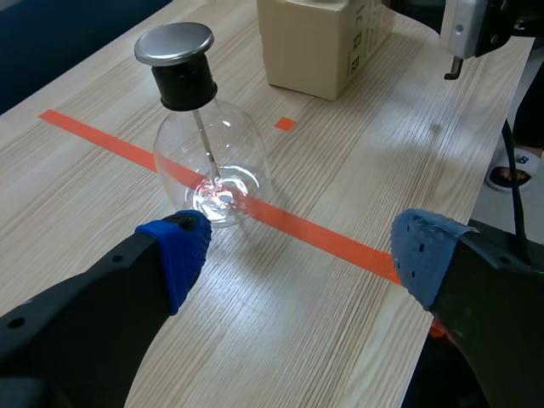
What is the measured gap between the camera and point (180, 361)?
0.786 feet

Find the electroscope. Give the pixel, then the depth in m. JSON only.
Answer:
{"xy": [203, 128], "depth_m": 0.239}

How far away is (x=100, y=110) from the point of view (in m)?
0.44

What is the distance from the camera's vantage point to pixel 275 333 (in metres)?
0.24

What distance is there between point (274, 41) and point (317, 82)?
6.6 cm

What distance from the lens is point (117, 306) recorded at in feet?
0.27

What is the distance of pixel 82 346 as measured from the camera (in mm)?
72

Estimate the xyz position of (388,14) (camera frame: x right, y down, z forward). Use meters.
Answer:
(0.143, -0.247, 0.417)

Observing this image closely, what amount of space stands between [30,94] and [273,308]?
52.6cm

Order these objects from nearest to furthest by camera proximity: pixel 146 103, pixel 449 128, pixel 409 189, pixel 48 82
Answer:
pixel 409 189, pixel 449 128, pixel 146 103, pixel 48 82

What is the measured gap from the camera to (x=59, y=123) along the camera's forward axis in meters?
0.44

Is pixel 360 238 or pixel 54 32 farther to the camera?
pixel 54 32

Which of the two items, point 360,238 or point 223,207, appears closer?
point 360,238

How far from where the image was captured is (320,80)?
377 millimetres

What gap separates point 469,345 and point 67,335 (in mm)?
98

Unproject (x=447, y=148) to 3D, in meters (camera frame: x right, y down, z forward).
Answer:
(0.168, -0.061, 0.323)

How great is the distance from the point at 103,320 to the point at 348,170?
0.912 feet

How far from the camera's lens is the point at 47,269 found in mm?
302
